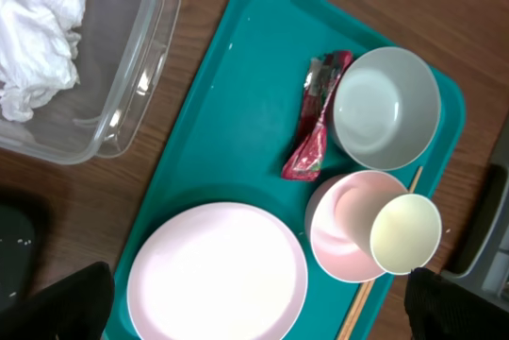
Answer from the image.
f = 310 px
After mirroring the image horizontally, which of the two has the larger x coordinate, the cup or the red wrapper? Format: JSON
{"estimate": "the red wrapper"}
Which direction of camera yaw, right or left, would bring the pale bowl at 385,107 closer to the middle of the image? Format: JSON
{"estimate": "right"}
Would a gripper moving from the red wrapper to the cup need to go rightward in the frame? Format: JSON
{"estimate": "yes"}
